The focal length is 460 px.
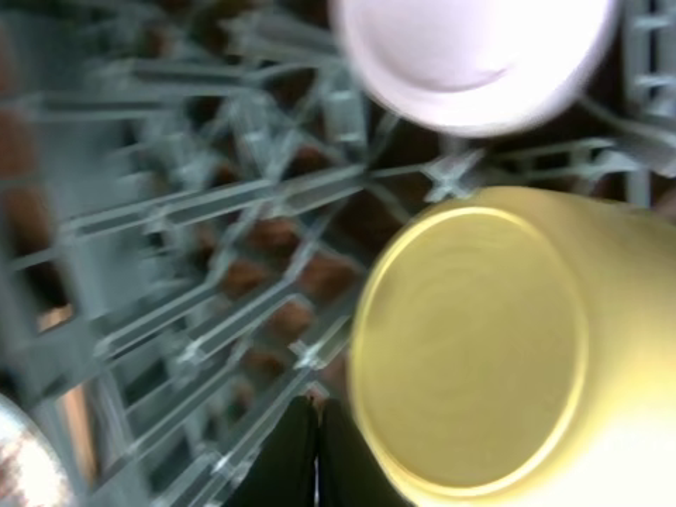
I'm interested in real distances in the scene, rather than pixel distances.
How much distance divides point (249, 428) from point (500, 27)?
190 mm

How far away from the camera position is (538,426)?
0.334ft

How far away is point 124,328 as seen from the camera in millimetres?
262

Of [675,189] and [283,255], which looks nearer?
[675,189]

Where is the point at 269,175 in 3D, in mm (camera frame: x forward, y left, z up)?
(232, 35, 40)

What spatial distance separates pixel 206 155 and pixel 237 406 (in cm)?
16.1

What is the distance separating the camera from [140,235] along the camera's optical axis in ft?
0.911

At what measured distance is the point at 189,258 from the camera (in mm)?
277

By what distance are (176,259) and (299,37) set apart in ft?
0.550

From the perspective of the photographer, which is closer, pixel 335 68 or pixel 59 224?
pixel 335 68

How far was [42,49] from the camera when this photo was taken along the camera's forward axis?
0.228m

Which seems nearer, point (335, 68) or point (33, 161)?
point (335, 68)

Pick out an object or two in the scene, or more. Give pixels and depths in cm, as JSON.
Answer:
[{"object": "pink cup", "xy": [473, 57], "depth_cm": 9.9}, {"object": "bowl", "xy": [544, 338], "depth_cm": 10.5}]

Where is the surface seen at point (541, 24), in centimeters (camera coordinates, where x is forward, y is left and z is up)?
(9.3, -4.1, 4.6)

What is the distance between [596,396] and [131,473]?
10.70 inches

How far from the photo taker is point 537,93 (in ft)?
0.329

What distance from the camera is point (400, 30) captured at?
10.2cm

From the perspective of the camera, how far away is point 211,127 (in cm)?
23.8
